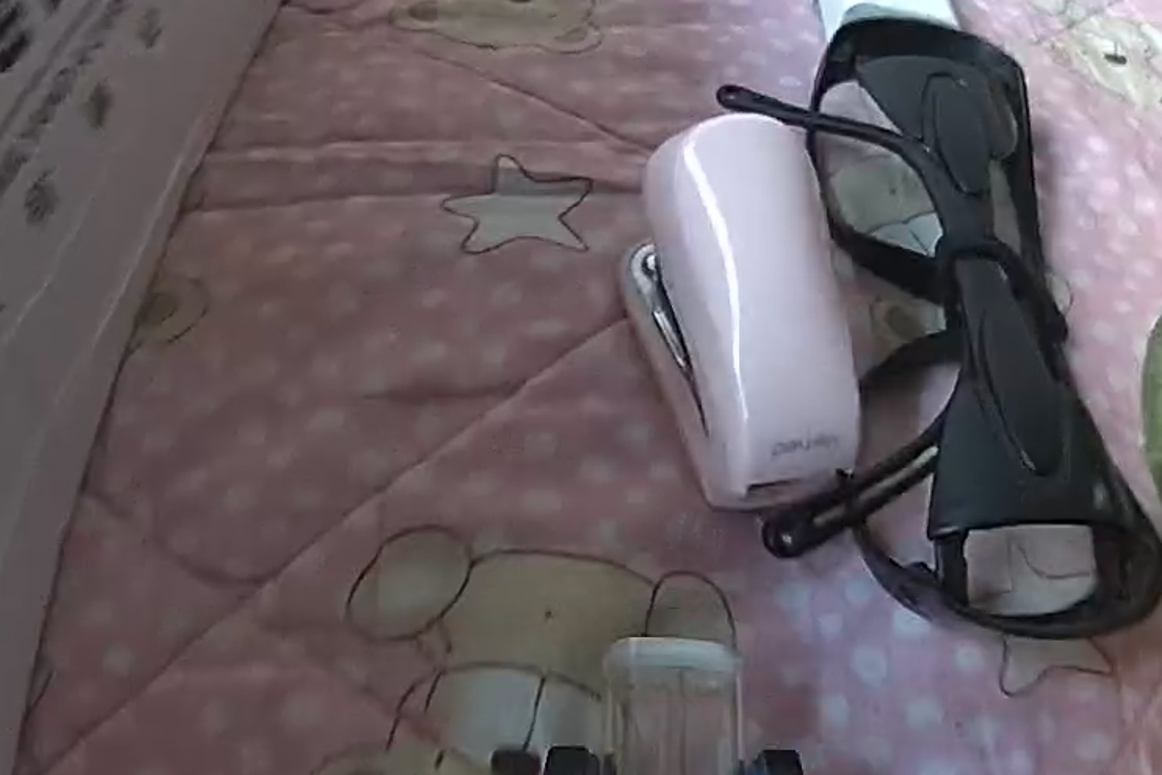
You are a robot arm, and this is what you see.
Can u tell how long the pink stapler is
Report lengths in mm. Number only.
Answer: 59
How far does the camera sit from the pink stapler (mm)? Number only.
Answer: 132
